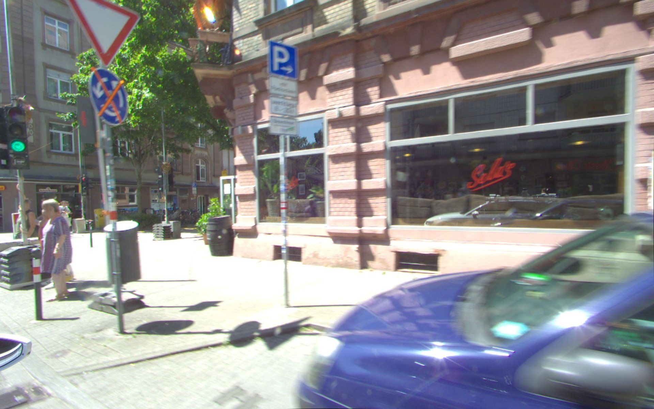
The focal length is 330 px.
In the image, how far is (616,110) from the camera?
4593 millimetres

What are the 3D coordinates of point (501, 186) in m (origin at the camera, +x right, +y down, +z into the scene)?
(4.20, -0.56, 8.06)

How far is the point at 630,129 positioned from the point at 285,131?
15.3 feet

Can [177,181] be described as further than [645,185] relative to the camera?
Yes

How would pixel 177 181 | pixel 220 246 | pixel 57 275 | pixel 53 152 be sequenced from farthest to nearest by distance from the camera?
pixel 177 181, pixel 53 152, pixel 220 246, pixel 57 275

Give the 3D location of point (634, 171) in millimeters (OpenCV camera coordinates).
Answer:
(4014, -491, 4375)

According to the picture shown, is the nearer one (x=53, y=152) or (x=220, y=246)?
(x=220, y=246)

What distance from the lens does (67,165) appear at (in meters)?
23.9

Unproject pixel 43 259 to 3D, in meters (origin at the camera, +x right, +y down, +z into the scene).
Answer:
(-4.64, 0.76, 5.46)

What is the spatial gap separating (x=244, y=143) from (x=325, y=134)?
237 centimetres

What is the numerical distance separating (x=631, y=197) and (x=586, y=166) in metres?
5.08

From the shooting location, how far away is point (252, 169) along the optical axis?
26.5 feet

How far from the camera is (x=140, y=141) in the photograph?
909 inches

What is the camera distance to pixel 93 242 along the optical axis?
1457 centimetres

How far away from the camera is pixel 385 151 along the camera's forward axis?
6.75 metres

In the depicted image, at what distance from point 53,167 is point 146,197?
6.68 meters

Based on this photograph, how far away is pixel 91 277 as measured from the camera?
679 centimetres

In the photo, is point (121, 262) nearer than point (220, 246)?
Yes

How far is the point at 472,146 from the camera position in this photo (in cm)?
837

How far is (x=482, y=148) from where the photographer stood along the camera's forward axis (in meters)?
10.5

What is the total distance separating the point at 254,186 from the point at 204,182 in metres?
27.6

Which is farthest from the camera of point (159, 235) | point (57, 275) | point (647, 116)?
point (159, 235)

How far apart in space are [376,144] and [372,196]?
3.19 ft
